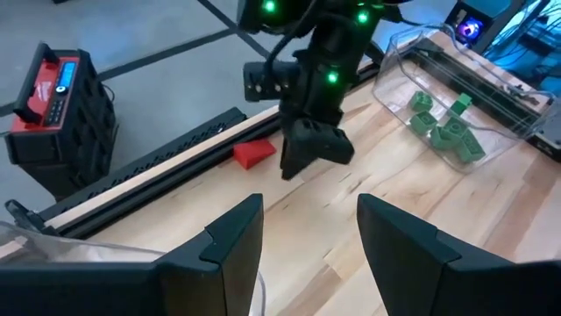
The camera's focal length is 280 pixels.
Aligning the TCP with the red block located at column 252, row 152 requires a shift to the left.
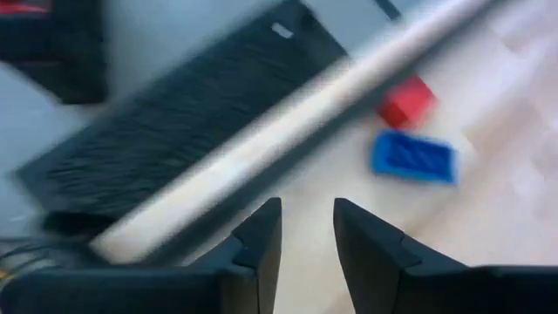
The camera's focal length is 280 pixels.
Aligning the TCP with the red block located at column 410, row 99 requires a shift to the right.
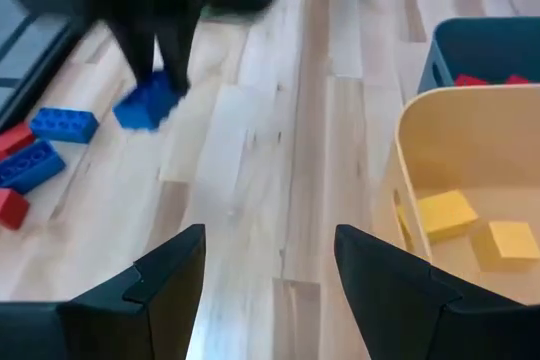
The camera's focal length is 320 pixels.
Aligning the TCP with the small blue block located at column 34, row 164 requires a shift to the left.
